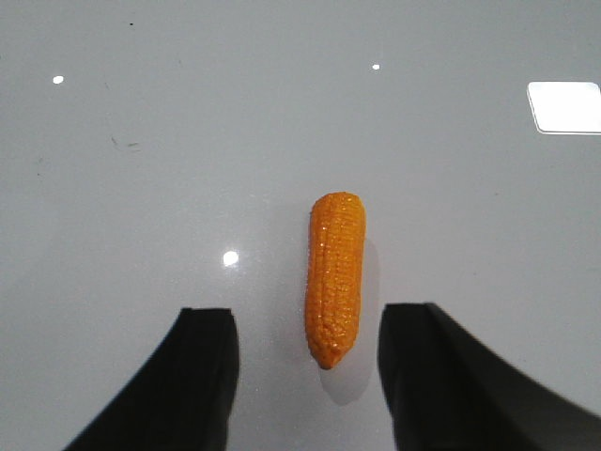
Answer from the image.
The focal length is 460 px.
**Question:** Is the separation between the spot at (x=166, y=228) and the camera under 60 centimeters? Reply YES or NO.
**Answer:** YES

